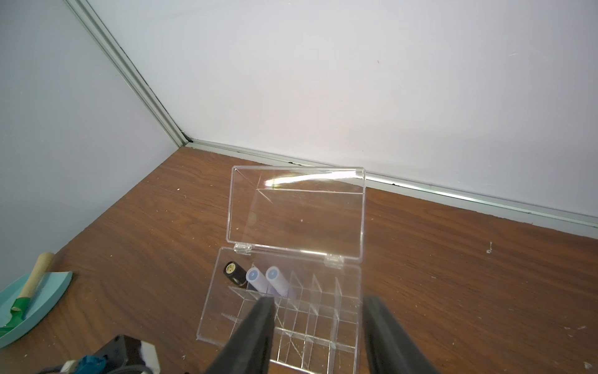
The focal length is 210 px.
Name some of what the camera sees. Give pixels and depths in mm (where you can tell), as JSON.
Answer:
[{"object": "light-blue dustpan", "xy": [49, 291]}, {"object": "black tube", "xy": [232, 271], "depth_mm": 277}]

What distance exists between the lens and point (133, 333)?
1.075 feet

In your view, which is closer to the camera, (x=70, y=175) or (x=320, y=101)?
(x=320, y=101)

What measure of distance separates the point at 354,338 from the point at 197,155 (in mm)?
617

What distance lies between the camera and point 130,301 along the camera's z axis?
366 mm

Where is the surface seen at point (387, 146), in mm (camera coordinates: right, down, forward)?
(142, -68, 376)

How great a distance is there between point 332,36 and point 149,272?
1.632ft

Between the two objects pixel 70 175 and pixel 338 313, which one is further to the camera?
pixel 70 175

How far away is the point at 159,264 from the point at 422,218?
1.633 ft

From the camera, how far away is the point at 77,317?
0.367 metres

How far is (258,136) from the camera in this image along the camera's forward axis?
1.717 feet

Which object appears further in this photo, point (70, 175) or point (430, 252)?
point (70, 175)

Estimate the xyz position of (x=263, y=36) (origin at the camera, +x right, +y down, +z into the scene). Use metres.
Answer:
(-0.072, -0.226, 0.336)

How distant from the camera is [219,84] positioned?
0.456m

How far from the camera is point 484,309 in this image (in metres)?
0.258

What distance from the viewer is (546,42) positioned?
0.672 feet

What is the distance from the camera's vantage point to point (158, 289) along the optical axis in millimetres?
371

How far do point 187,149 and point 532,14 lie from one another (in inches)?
30.78
